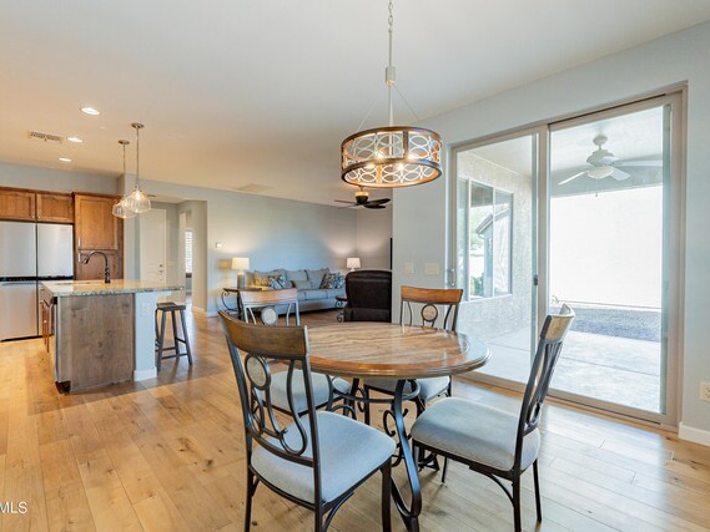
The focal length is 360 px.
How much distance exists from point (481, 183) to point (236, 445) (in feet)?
10.6

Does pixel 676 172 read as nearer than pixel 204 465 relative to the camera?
No

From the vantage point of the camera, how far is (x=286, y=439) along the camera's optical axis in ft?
4.72

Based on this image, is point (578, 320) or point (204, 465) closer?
point (204, 465)

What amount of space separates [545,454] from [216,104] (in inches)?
152

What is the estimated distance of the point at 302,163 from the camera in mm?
5456

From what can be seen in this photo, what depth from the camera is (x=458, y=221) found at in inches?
146

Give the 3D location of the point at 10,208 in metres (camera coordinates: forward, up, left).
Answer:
(4.94, 0.84, 5.03)

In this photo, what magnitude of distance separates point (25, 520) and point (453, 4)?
3456 millimetres

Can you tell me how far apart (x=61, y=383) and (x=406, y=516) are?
341 centimetres

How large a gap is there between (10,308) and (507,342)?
6388 millimetres

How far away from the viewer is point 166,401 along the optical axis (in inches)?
116

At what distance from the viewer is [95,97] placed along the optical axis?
3.13m

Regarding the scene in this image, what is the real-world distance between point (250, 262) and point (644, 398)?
6.71 metres

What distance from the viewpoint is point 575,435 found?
8.24 ft

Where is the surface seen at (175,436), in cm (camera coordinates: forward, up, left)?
(236, -116, 123)

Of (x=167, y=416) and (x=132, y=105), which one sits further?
(x=132, y=105)

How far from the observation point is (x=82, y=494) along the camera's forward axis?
175cm

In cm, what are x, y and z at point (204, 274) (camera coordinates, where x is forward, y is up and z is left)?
(721, -18, 314)

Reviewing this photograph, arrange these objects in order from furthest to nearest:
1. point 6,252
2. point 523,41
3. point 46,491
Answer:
point 6,252 > point 523,41 > point 46,491

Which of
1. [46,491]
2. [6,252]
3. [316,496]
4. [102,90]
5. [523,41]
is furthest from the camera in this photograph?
[6,252]

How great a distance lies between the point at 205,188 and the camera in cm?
701

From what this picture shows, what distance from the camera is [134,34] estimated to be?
2283mm
